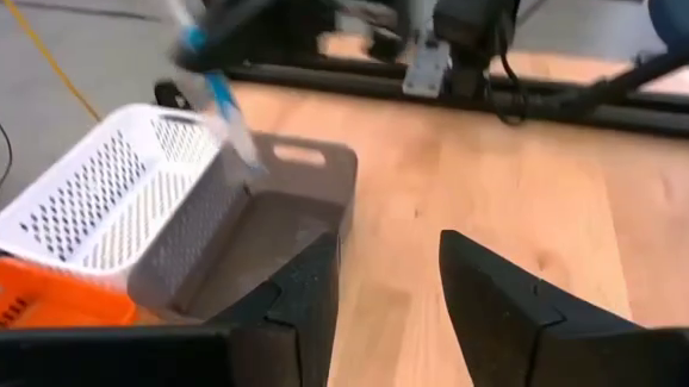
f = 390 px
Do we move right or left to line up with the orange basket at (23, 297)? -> Left.
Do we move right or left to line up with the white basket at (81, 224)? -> Left.
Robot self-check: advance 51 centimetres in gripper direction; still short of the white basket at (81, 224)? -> No.
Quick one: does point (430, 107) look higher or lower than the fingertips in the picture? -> Higher.
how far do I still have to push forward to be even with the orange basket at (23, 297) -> About 190 millimetres.
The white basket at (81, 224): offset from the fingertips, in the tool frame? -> 289 millimetres to the left; 126 millimetres down; 256 millimetres forward.
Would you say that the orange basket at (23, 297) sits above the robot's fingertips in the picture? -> No.
